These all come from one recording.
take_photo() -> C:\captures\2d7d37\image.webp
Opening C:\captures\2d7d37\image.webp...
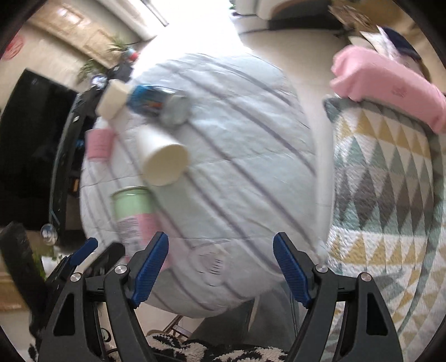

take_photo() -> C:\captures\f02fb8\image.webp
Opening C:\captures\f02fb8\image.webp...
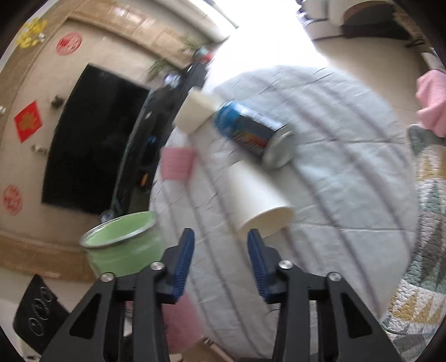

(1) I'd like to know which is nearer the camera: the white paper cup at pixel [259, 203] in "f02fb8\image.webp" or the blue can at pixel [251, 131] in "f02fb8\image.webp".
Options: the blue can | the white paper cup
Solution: the white paper cup
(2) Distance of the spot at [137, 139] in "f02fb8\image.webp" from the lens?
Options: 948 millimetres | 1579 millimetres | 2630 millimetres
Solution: 1579 millimetres
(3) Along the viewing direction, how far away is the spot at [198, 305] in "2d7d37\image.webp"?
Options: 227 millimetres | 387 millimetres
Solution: 227 millimetres
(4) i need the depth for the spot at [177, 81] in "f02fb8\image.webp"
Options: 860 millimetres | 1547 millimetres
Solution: 1547 millimetres
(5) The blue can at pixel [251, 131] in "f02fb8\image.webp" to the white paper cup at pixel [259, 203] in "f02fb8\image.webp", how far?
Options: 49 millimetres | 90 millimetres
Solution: 90 millimetres
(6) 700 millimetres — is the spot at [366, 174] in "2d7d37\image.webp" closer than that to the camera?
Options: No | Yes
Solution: Yes
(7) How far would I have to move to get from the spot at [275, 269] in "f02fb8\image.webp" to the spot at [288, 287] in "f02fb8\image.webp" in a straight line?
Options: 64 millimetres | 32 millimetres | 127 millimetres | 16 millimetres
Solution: 16 millimetres
